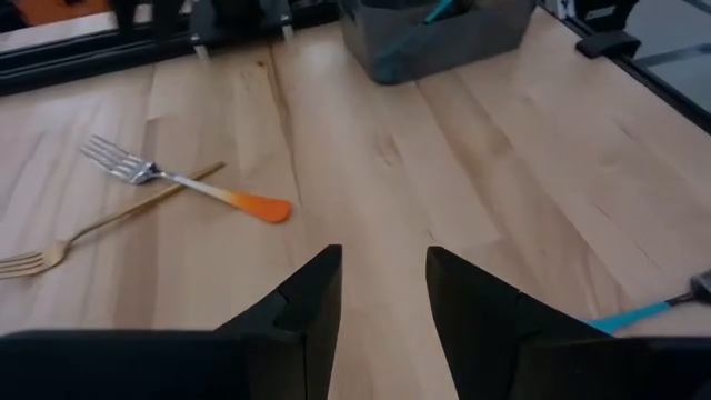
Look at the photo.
> Is the gripper to the left or right of the handle at 206,171 in the image?
right
> Quick check: if the gripper pushes 9 cm straight ahead, do the fingertips stop short of the handle at 206,171?
yes
> Does pushing the gripper 7 cm ahead make its fingertips overshoot the gold fork at 28,265?
no
> To bring the handle at 206,171 to the gold fork at 28,265, is the motion to the right or to the left in the image?
left
> Judging by the image, which way, down or up, should the gold fork at 28,265 go to reach the handle at 206,171?
up
